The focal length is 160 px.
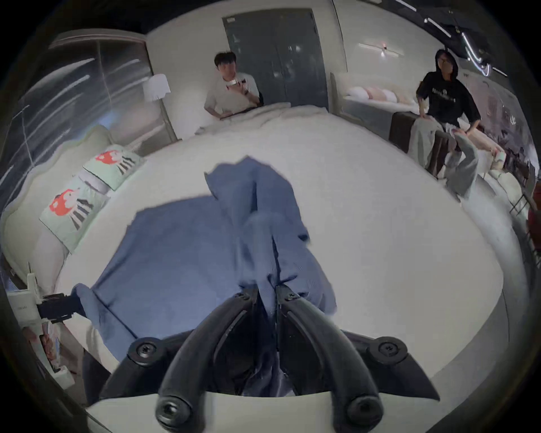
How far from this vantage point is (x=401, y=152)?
0.38 m

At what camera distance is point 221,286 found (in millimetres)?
184

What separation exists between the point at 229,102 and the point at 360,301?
1719mm

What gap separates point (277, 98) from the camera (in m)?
2.21

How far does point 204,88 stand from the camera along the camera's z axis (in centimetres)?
188.0

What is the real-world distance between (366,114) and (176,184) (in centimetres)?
223.8

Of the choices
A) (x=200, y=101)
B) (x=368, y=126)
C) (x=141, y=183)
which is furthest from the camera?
(x=200, y=101)

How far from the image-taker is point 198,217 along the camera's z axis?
11.49 inches

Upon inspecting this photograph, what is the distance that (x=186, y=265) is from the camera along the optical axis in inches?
8.54

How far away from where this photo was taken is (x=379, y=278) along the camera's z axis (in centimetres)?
17.0

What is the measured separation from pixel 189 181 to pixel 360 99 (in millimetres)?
2522

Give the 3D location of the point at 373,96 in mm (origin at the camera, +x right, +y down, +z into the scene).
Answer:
(1566, -1829, 1635)

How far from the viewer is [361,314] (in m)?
0.15

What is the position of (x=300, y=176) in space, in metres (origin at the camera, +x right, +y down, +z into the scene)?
(0.069, -0.093, 0.358)

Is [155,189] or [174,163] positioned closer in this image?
[155,189]

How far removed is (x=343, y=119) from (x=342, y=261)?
822 millimetres

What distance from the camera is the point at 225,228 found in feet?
0.86

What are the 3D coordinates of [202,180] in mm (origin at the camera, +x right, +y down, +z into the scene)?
(-203, -110, 442)

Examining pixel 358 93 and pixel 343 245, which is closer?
pixel 343 245

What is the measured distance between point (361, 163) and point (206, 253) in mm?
413

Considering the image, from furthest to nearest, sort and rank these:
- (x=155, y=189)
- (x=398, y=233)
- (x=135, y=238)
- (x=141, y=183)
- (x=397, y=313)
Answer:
(x=141, y=183), (x=155, y=189), (x=135, y=238), (x=398, y=233), (x=397, y=313)

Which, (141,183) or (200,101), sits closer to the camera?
(141,183)

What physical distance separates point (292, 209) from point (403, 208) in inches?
8.68
